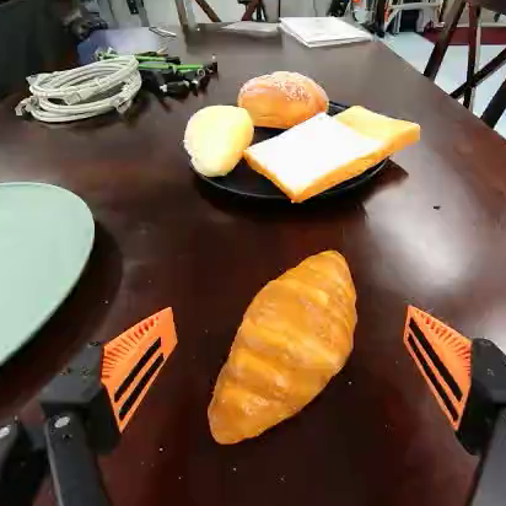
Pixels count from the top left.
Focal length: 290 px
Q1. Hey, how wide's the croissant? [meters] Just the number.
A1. 0.062

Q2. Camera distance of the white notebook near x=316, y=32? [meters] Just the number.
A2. 0.770

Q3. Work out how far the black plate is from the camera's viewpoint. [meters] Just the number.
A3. 0.317

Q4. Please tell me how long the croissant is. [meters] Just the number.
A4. 0.122

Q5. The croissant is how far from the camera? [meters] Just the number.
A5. 0.161

